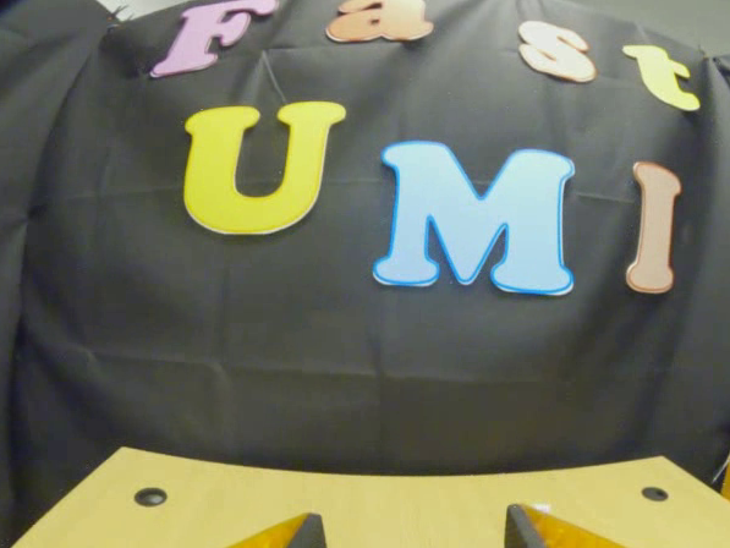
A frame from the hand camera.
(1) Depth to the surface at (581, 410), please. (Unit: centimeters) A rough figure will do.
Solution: 69 cm.
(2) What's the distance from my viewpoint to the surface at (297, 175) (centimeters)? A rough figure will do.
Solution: 68 cm.
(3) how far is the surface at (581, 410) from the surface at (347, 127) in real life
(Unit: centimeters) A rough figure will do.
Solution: 80 cm.
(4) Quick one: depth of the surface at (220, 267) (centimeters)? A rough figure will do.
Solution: 68 cm.
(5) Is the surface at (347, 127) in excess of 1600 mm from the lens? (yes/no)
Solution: No.
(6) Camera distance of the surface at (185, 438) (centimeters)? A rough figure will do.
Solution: 68 cm.
